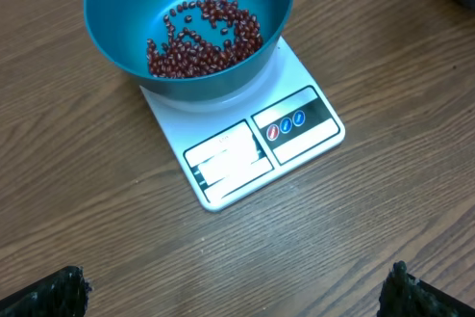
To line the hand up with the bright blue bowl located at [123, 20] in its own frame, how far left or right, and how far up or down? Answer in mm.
Left by 106mm, up by 73mm
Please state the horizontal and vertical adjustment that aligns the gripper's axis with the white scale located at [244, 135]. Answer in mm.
Right by 6mm, down by 25mm
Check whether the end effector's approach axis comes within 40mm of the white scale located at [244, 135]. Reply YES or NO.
YES
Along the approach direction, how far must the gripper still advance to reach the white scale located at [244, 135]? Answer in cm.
Around 20.9cm
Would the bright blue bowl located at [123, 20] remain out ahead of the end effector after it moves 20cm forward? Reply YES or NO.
YES
